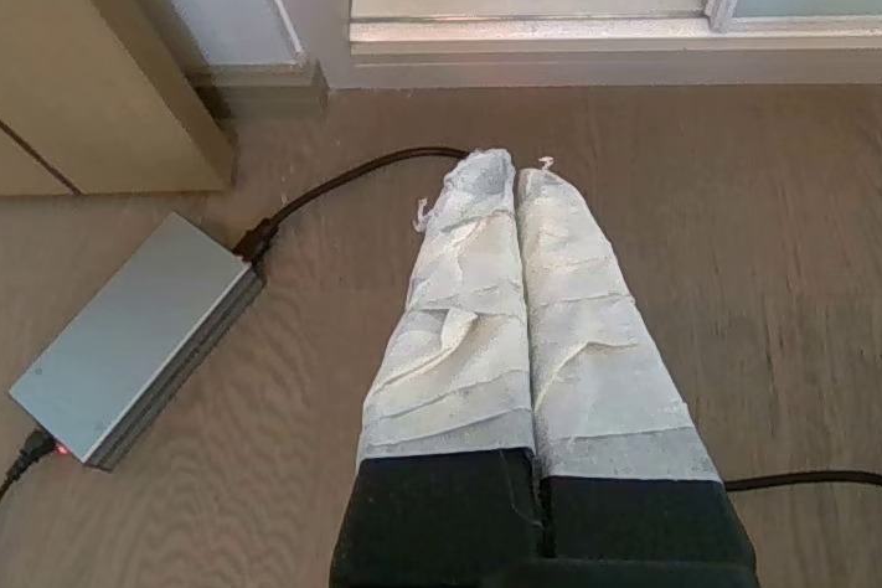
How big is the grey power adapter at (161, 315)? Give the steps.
Real size ≈ 20.6 cm
Opposite edges: (53, 437), (222, 247)
Apparent size = √((222 − 53)² + (437 − 247)²) = 254 px
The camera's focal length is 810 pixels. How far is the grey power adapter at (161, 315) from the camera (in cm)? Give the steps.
Depth = focal length × real size / apparent size = 810 × 20.6 / 254 = 65.7 cm
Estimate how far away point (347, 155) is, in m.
0.824
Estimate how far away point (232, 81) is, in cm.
80.3
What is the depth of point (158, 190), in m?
0.785
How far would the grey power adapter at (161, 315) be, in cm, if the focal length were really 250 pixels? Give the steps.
Depth = focal length × real size / apparent size = 250 × 20.6 / 254 = 20.3 cm
